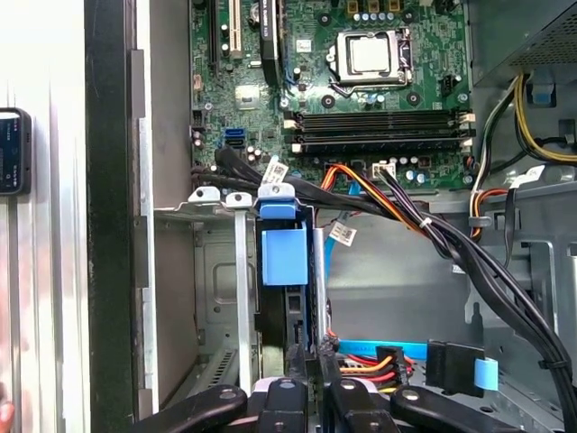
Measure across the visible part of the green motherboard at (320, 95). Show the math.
Physical size ~ 24.6 cm
Edges: (192, 95), (469, 95)
Size in pixels = 469 - 192 = 277 px
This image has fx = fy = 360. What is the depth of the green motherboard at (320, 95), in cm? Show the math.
Depth = focal length * physical size / size in pixels = 360 * 24.6 / 277 = 32.0 cm
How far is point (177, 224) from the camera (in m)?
0.267
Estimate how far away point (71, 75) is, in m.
0.335
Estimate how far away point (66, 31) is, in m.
0.336
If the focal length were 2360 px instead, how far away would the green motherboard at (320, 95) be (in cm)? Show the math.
Depth = focal length * physical size / size in pixels = 2360 * 24.6 / 277 = 209.6 cm
